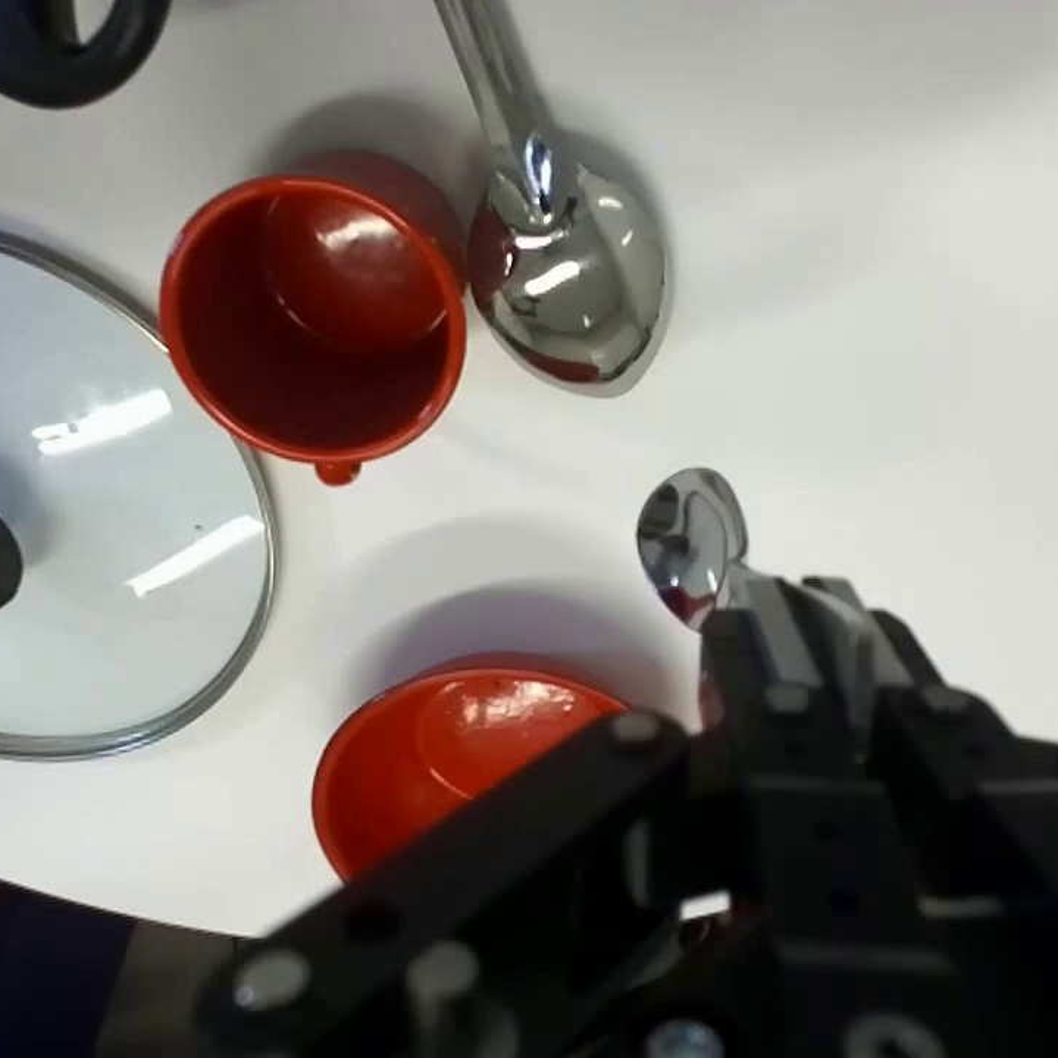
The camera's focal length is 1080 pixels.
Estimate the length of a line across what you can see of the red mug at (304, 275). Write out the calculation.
Real size ≈ 9.0 cm
Endpoints: (243, 182), (412, 438)
Size in pixels = √((412 - 243)² + (438 - 182)²) = 307 px
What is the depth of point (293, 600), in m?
0.48
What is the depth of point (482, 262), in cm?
39.1
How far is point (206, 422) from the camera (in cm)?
43.2
